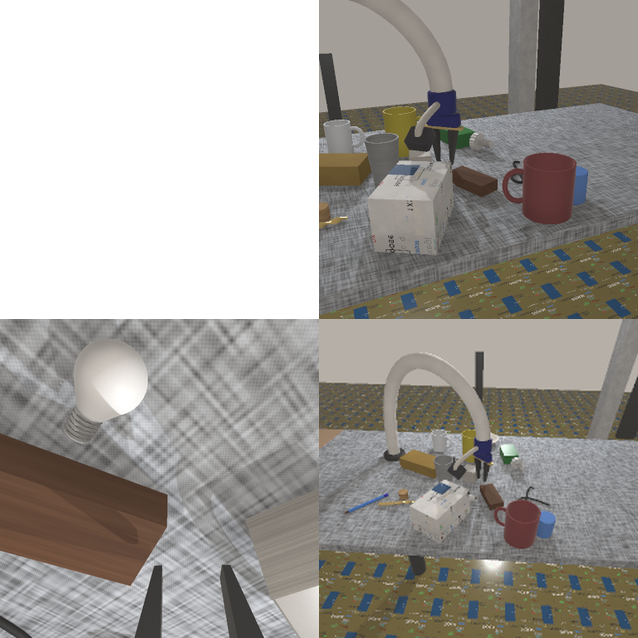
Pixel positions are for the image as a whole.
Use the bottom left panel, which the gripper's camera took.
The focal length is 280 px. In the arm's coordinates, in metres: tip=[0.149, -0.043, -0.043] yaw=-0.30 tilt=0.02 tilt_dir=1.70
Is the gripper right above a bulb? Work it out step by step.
Bulb: at (104, 386)
Where the gripper would land: (188, 523)
Offset right in the picture ≈ -0.030 m
Offset up in the picture ≈ 0.084 m
Picture right, in the arm's axes = (cos(yaw), sin(yaw)) = (cos(-0.30), sin(-0.30)) = (0.955, -0.296)
Picture up, in the arm's axes = (-sin(yaw), cos(yaw)) = (0.296, 0.955)
Move = offset right × picture right + offset up × picture up = -0.030 × (0.955, -0.296) + 0.084 × (0.296, 0.955) = (-0.004, 0.089) m
Target = tip + move = (0.149, -0.043) + (-0.004, 0.089) = (0.145, 0.046) m
Length of the move = √((-0.004)² + 0.089²) = 0.089 m
Lined up (within 0.02 m)? 0.089 ≥ 0.02, so no
